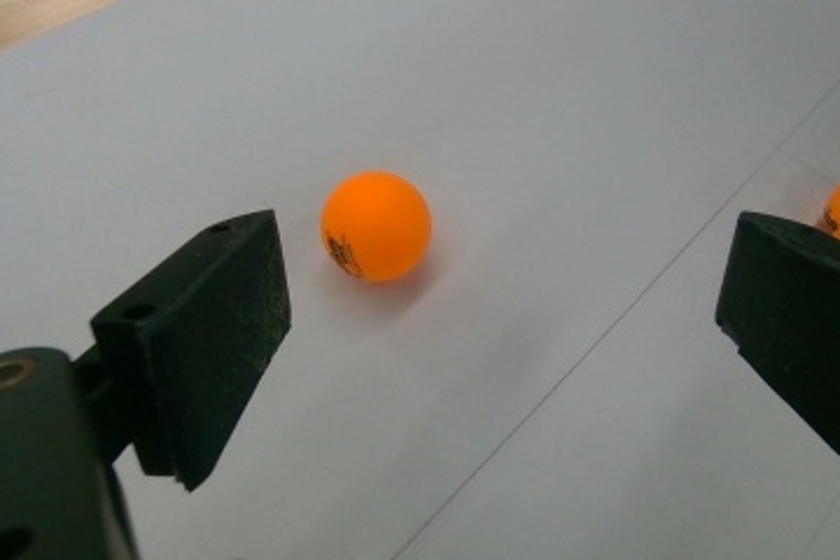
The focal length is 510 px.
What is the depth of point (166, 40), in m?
0.26
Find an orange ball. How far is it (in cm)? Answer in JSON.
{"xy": [376, 213], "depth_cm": 17.0}
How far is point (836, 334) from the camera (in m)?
0.07
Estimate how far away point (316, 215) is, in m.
0.21
